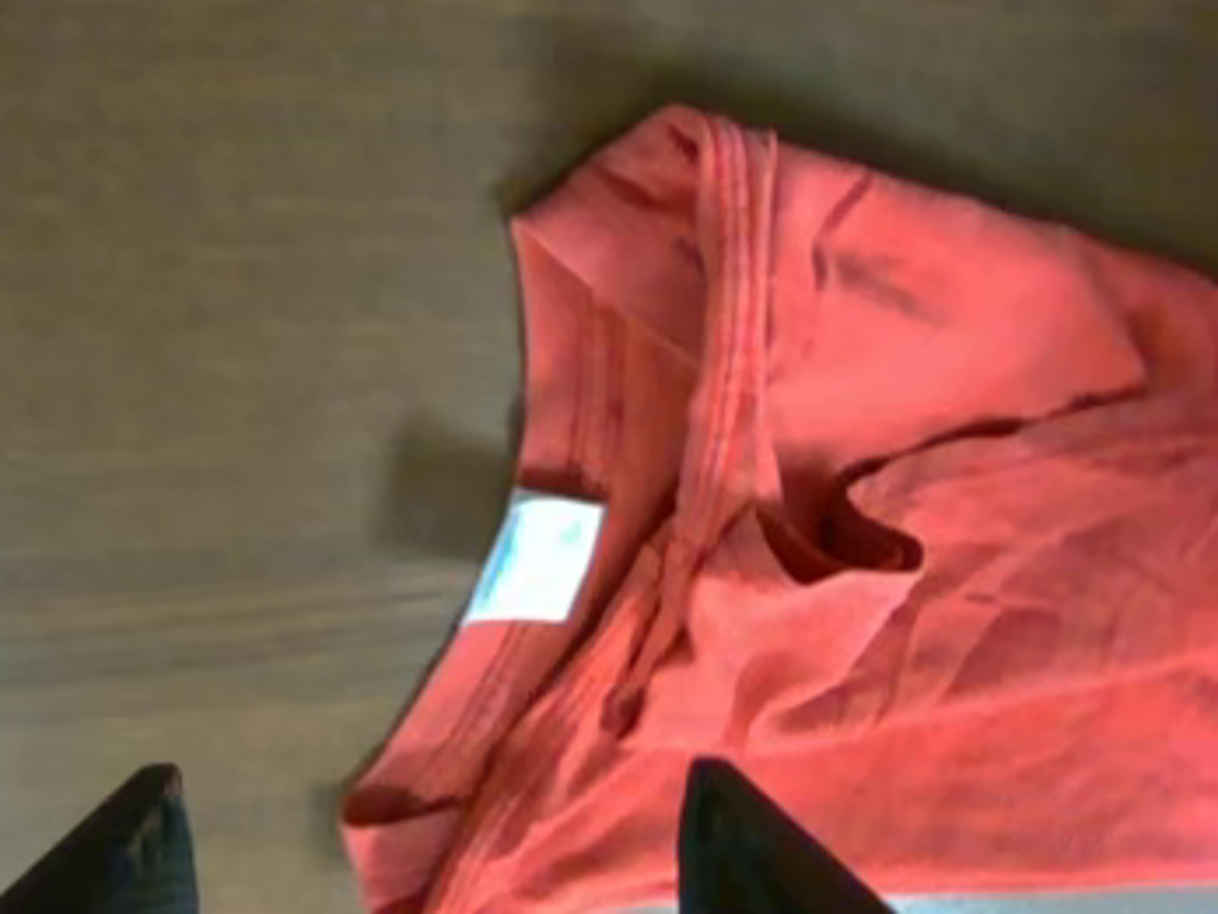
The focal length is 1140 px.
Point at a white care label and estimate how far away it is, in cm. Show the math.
Position in the image: (547, 541)
Endpoints: (515, 617), (564, 497)
Apparent span = sqrt((564 - 515)^2 + (617 - 497)^2) = 130 px
True span: about 3.4 cm
Depth = focal length * true span / apparent span = 1140 * 3.4 / 130 = 29.8 cm
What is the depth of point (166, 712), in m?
0.295
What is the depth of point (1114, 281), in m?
0.299
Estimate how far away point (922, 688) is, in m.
0.316
